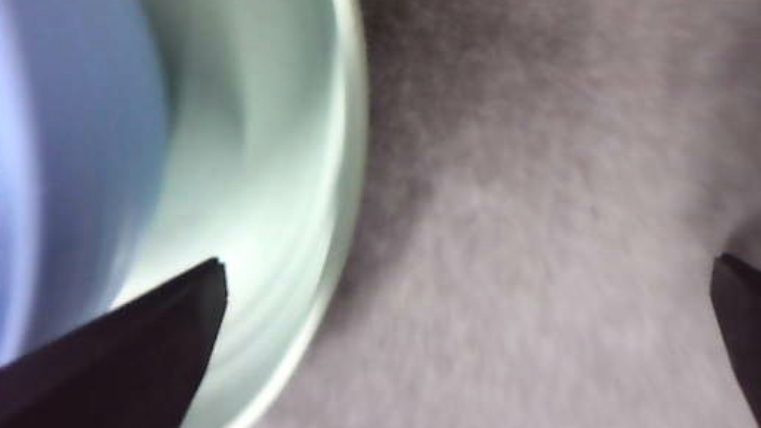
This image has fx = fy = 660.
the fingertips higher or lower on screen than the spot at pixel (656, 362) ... higher
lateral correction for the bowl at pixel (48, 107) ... left
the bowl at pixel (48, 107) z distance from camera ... 4.3 inches
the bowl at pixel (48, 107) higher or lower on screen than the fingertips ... higher
